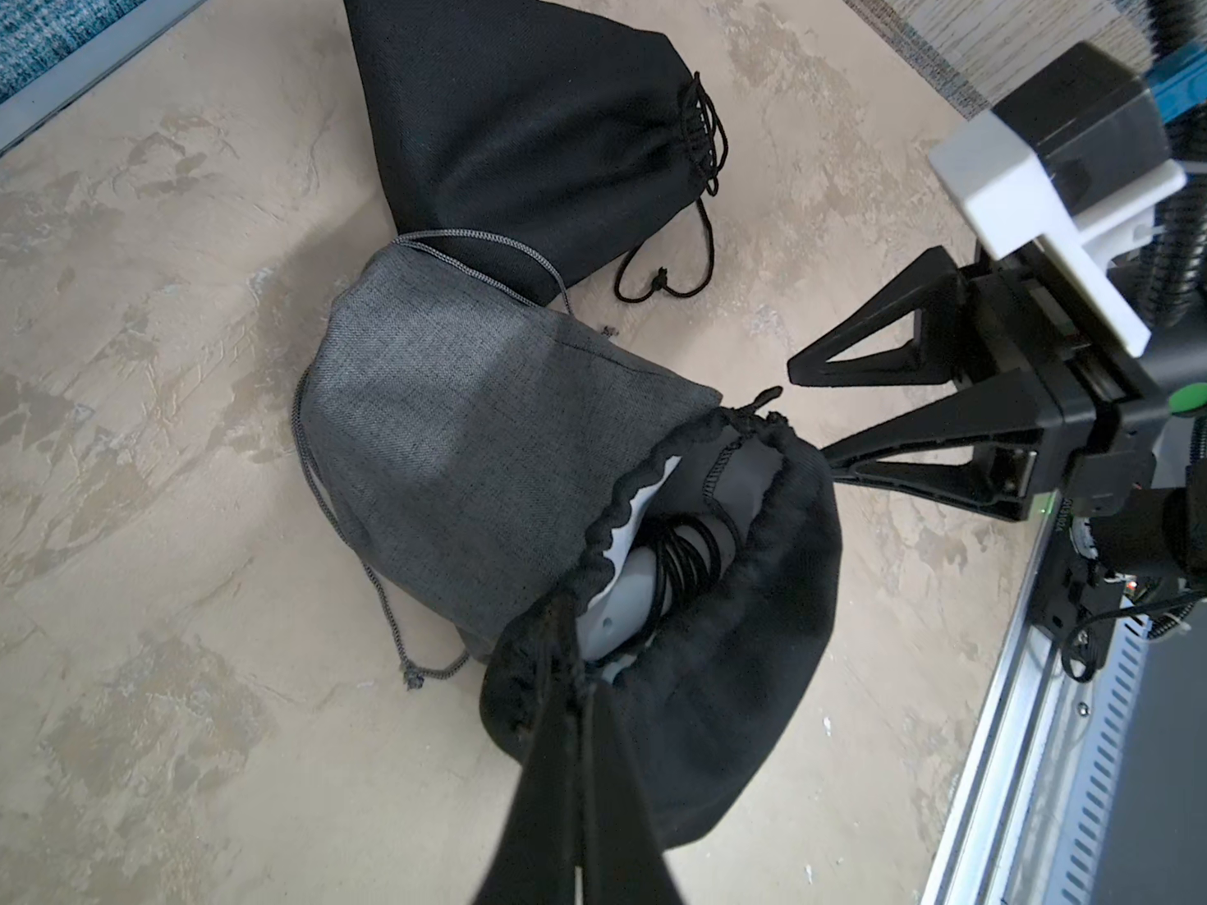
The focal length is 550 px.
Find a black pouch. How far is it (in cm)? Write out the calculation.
Pixel: (539, 112)
Edges: (480, 229), (550, 3)
Apparent span = √((550 - 480)² + (229 - 3)²) = 237 px
Real span ≈ 13.1 cm
Depth = focal length · real span / apparent span = 550 · 13.1 / 237 = 30.4 cm
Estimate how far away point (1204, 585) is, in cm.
36.1
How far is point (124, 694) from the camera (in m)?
0.273
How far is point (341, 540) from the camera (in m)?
0.314
